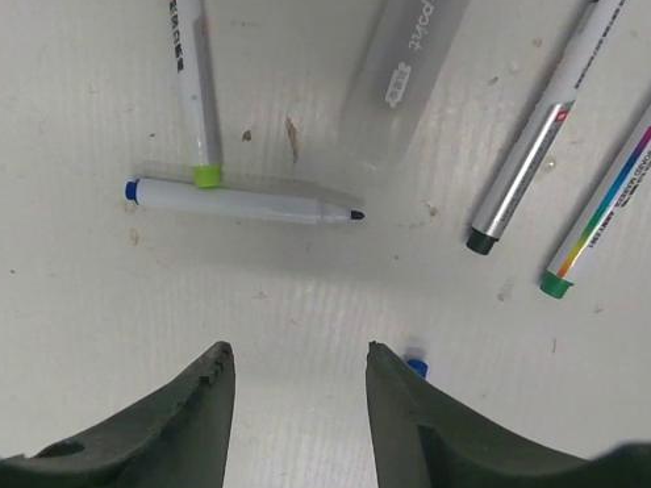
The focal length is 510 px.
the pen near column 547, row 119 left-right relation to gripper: Right.
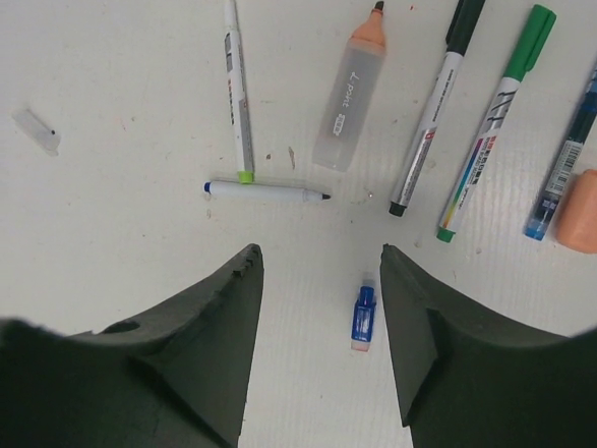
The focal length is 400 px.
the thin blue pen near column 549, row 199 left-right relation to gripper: Right.
